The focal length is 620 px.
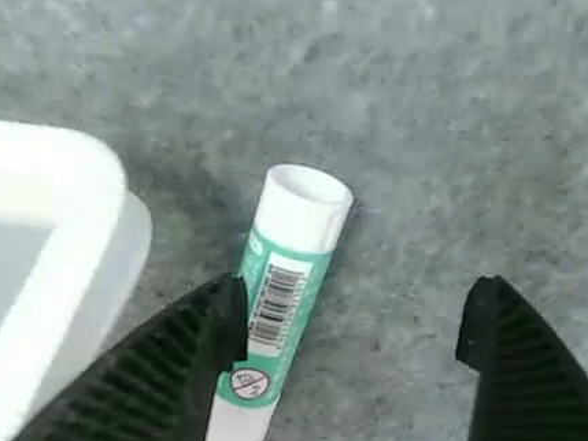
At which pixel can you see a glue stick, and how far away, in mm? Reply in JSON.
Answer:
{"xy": [272, 314], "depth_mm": 144}

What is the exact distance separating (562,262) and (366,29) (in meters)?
0.07

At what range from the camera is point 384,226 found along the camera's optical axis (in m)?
0.14

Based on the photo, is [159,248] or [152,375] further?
[159,248]

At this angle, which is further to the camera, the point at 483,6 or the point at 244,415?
the point at 244,415

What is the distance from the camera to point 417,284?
0.500ft

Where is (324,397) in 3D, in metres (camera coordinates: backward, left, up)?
(-0.172, -0.008, -0.049)

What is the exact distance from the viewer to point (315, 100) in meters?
0.13

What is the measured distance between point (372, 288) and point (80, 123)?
3.09 inches

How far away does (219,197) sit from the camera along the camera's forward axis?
0.14 m

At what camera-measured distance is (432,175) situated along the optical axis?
139mm

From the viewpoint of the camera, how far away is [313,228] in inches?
5.27

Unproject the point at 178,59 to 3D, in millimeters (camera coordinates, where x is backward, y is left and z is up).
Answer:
(-128, 24, 33)

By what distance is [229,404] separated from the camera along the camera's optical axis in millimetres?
156

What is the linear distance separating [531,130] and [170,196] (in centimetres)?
8.1

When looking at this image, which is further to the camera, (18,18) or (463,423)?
(463,423)

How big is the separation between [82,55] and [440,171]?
81 mm

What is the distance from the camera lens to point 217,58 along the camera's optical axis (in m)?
0.13
